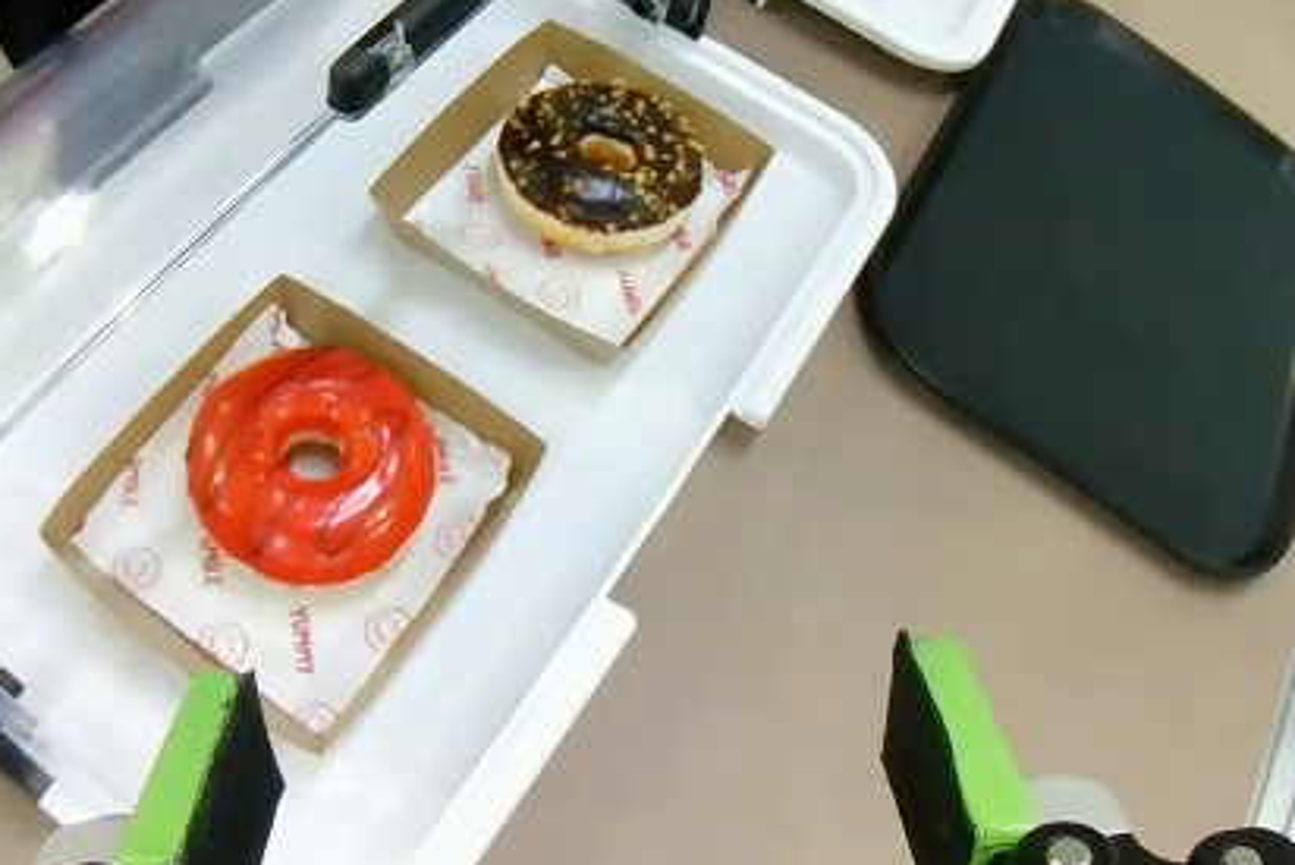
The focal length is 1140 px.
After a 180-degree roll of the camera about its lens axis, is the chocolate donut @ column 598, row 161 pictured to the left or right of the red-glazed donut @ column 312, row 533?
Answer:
left
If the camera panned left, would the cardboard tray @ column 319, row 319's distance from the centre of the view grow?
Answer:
no
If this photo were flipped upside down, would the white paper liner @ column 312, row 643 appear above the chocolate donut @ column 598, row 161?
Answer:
yes
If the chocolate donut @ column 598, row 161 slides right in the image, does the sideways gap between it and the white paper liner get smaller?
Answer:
no
